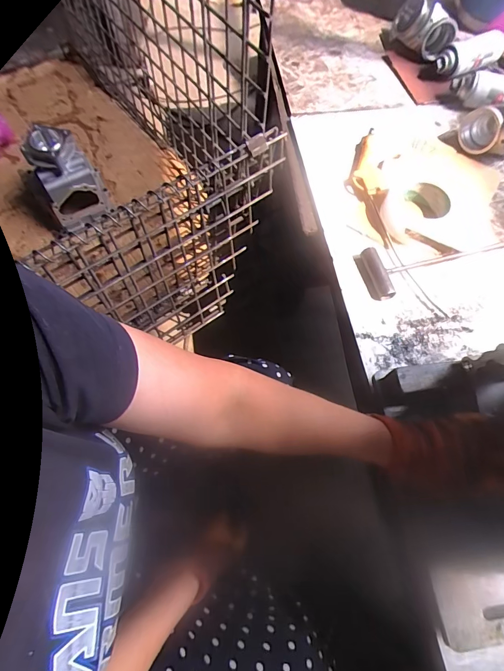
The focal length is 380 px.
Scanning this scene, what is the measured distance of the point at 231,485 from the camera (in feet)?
3.234

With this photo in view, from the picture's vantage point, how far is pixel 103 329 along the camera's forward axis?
0.251 metres

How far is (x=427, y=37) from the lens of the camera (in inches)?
32.08

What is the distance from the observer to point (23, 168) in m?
1.003

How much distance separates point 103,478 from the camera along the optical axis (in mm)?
278

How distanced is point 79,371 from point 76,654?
18.5 cm

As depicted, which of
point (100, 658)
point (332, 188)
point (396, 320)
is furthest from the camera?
point (332, 188)

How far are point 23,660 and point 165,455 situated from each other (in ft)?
1.083

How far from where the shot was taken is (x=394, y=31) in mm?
823

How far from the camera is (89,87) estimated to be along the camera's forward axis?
3.582 feet

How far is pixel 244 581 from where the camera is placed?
556 millimetres

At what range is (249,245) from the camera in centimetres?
86.4

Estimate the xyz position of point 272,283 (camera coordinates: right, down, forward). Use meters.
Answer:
(0.055, -0.137, 0.988)

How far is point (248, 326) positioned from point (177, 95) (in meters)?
0.583

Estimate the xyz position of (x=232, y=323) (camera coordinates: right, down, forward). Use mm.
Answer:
(-55, -32, 1047)

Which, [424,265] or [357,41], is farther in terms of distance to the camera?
[357,41]

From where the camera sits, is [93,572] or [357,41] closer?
[93,572]

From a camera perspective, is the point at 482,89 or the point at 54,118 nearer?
the point at 482,89

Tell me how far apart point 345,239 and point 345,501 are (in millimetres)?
663

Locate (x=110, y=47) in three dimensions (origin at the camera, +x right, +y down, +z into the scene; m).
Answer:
(-0.354, -0.724, 0.944)

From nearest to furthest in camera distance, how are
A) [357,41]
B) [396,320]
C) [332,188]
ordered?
[396,320], [332,188], [357,41]

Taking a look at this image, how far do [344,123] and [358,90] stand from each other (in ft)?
0.328

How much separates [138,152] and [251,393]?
0.974 m
